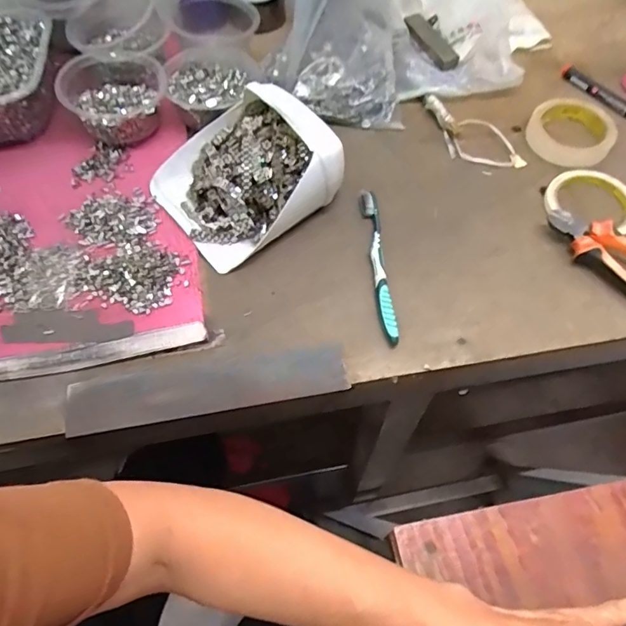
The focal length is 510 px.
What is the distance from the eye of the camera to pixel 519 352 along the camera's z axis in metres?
0.480

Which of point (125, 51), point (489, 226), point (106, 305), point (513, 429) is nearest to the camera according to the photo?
point (106, 305)

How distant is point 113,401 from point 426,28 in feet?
2.074

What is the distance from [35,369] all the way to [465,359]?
39.5 cm

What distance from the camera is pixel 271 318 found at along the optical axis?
1.622 ft

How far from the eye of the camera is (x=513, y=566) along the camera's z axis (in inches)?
16.41

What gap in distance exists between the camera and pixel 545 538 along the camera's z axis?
42.9cm

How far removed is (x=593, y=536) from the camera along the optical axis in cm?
42.9

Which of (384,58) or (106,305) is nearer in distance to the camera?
(106,305)

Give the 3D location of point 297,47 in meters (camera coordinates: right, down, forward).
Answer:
(-0.018, -0.304, 0.581)

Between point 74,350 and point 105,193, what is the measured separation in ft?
0.624

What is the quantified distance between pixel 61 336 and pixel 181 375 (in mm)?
120

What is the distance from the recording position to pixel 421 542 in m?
0.427

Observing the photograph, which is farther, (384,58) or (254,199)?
(384,58)

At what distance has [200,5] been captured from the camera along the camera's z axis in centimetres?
68.4

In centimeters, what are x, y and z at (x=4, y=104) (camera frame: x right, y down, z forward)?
(-33.6, -22.7, 55.0)

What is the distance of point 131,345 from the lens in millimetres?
468

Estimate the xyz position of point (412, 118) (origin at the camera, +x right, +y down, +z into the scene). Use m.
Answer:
(0.123, -0.242, 0.629)

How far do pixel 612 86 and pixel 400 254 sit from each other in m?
0.401

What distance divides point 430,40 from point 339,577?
0.677m

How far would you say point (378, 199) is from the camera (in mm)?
548

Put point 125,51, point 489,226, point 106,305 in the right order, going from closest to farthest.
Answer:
1. point 106,305
2. point 489,226
3. point 125,51

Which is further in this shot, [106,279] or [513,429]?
[513,429]
